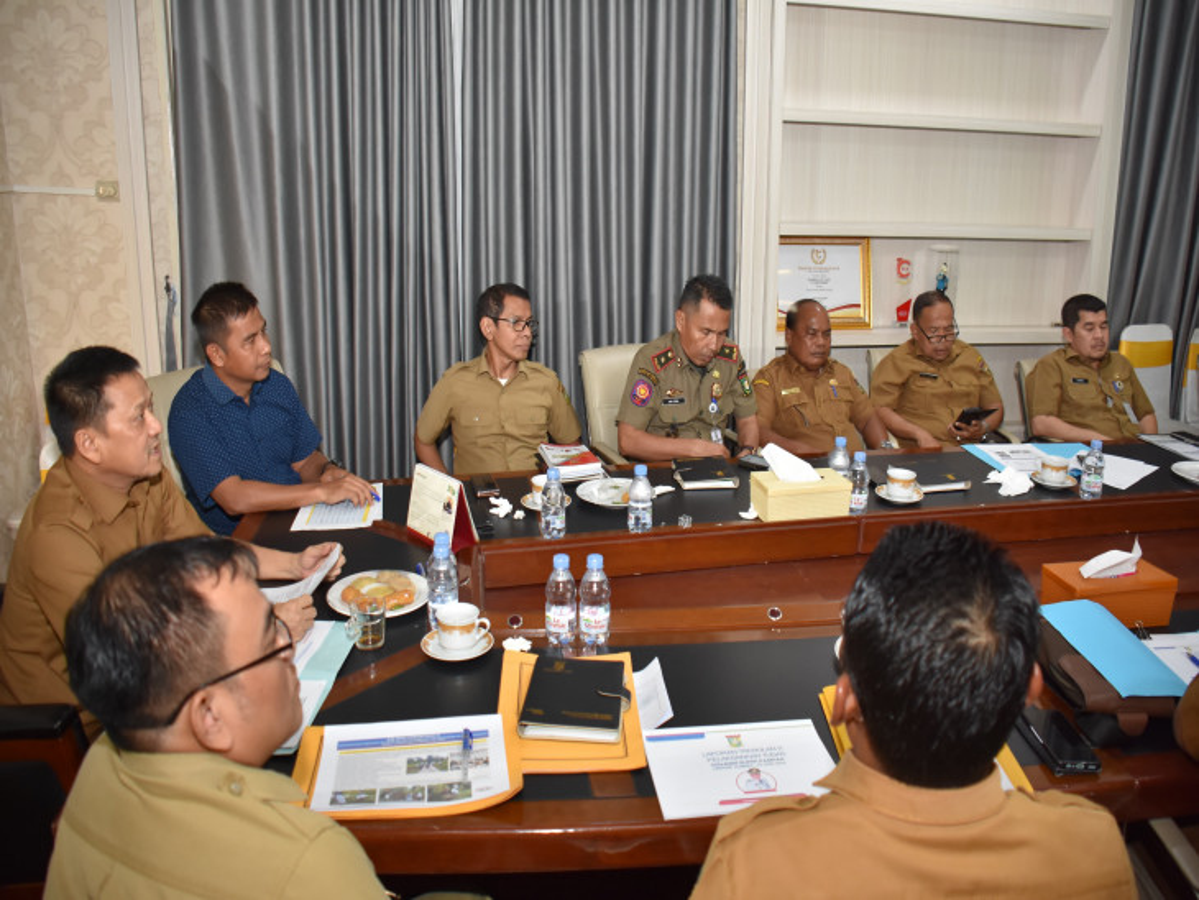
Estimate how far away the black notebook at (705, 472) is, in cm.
249.2
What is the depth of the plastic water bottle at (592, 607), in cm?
167.1
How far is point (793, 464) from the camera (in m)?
2.225
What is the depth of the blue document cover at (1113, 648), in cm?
149.2
